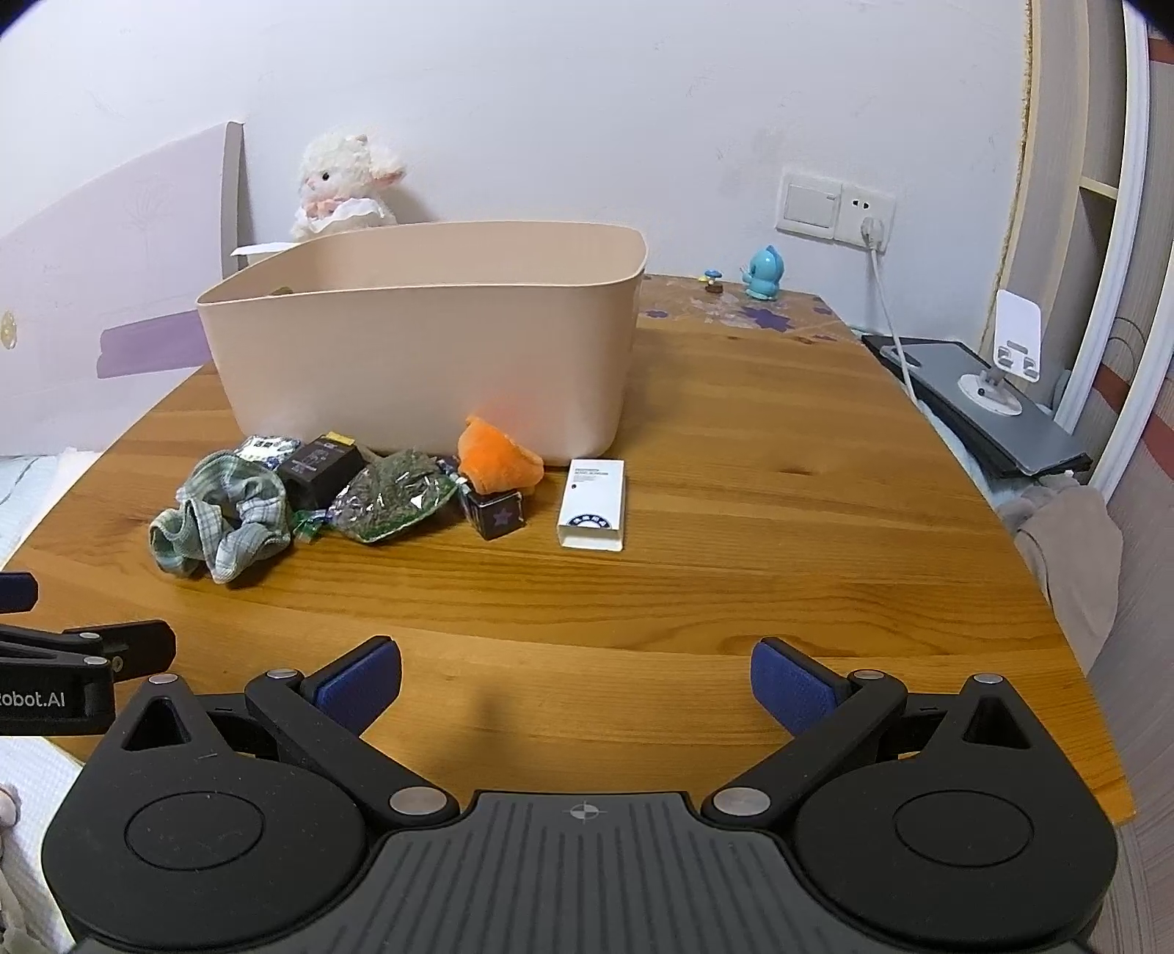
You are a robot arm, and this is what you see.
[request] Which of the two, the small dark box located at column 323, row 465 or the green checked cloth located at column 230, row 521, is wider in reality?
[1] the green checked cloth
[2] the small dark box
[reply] [1] the green checked cloth
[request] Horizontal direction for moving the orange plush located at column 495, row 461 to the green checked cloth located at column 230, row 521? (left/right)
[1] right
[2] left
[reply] [2] left
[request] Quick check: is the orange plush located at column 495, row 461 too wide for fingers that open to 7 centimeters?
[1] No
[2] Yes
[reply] [1] No
